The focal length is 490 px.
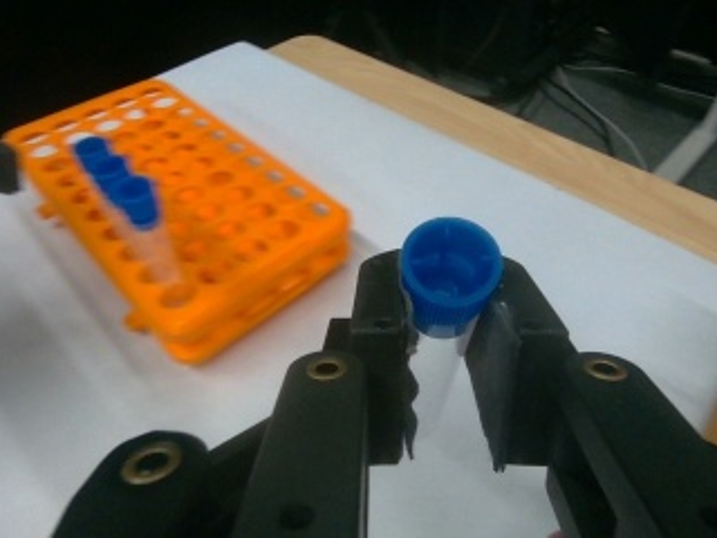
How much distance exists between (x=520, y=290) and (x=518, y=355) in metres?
0.02

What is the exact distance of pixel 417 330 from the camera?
9.1 cm

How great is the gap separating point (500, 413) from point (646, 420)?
0.080ft

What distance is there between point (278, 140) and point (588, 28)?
6.098 feet

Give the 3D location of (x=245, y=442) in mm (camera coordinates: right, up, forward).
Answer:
(-15, -24, 67)

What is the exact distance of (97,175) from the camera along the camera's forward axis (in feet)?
0.68

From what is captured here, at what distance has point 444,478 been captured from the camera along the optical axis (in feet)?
0.76

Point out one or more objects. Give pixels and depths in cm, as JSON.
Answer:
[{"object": "capped tube", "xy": [451, 274], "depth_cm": 9.3}]

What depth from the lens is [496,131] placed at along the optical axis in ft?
1.50

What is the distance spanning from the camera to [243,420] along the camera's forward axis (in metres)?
0.26

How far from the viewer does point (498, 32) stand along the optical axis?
140.7 cm

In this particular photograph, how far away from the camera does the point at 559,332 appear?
7.2cm

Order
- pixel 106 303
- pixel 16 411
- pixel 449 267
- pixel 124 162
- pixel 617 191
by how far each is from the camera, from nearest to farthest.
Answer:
pixel 449 267 < pixel 124 162 < pixel 16 411 < pixel 106 303 < pixel 617 191

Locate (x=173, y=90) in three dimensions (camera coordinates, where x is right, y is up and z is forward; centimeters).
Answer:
(-14.6, 14.2, 39.5)

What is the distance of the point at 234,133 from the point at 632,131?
152.7cm

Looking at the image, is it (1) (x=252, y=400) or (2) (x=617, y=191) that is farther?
(2) (x=617, y=191)

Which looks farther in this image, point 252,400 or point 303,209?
point 303,209

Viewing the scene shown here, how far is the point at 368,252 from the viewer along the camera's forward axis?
334mm
